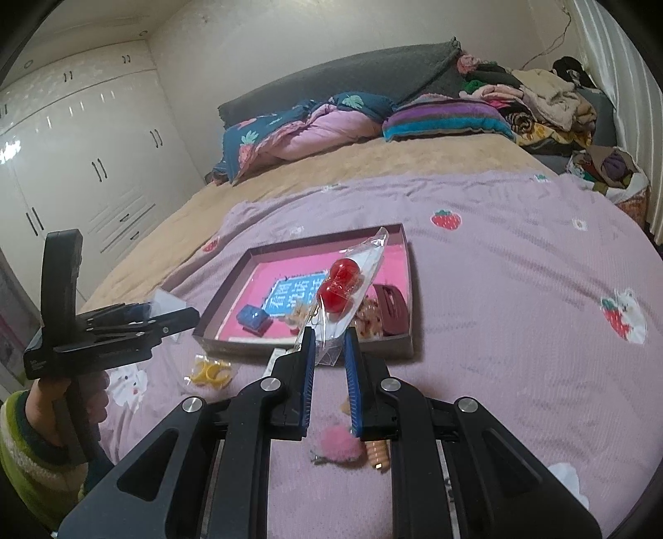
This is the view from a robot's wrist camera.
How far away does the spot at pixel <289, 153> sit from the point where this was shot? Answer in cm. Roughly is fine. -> 124
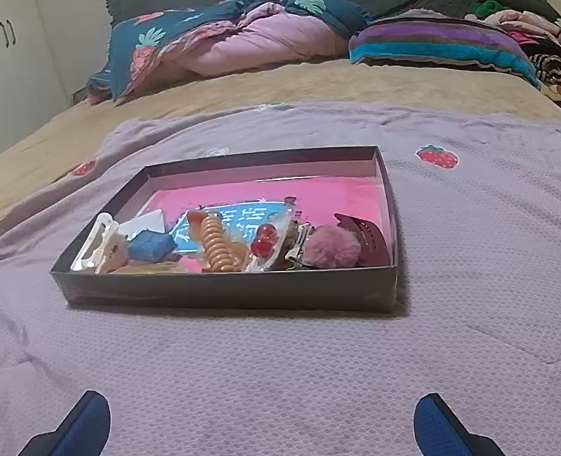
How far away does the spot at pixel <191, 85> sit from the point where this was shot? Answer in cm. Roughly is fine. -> 127
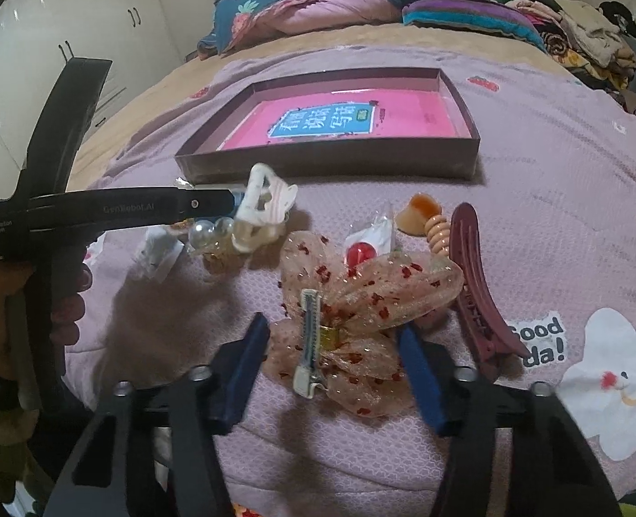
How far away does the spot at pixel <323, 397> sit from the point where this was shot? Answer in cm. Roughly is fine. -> 13
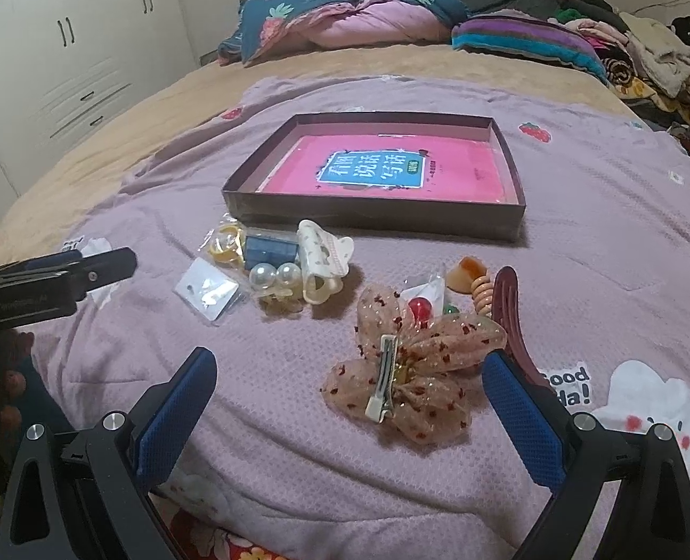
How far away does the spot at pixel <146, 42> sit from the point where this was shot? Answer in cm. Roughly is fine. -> 168
